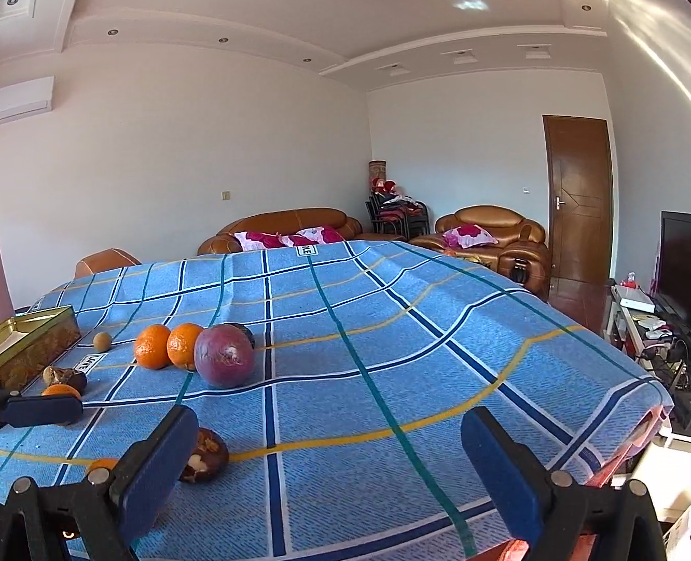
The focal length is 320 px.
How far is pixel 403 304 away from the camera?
35.3 centimetres

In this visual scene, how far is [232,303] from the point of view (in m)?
0.452

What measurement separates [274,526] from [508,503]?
106 millimetres

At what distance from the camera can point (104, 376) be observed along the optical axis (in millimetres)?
252

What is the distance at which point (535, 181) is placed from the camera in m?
3.357

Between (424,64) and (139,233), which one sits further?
(424,64)

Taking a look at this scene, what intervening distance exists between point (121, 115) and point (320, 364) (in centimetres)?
301.6

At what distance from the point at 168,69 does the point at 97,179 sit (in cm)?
128.3

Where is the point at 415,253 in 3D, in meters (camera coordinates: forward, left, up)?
(0.471, -0.105, 0.041)

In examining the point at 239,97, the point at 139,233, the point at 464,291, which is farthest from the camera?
the point at 239,97

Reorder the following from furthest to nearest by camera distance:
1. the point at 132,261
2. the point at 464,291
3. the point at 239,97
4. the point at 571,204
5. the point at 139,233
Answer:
the point at 571,204 → the point at 239,97 → the point at 139,233 → the point at 132,261 → the point at 464,291

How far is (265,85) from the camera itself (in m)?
3.119

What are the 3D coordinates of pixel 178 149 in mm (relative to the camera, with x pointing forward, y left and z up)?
(2498, 1519, 1266)

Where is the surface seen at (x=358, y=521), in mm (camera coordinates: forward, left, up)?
(113, -8, -107)

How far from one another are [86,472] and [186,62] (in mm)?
3527

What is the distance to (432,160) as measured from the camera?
4.116 m

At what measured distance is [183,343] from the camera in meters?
0.254

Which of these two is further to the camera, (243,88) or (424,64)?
(424,64)

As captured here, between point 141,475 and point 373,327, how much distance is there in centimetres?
28.7

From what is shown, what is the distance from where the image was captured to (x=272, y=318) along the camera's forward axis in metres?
0.393

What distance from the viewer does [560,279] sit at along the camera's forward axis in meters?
3.420

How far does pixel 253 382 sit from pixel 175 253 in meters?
2.800

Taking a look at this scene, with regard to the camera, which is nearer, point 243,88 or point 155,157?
point 155,157
